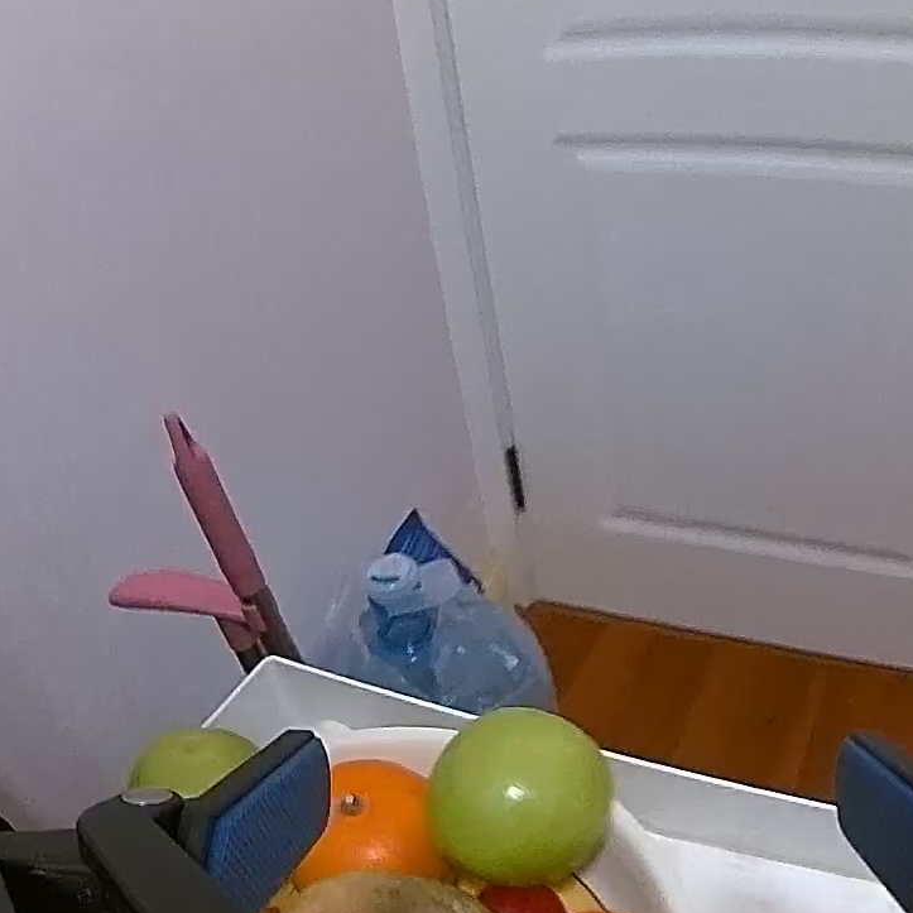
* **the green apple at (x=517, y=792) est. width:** 5 centimetres
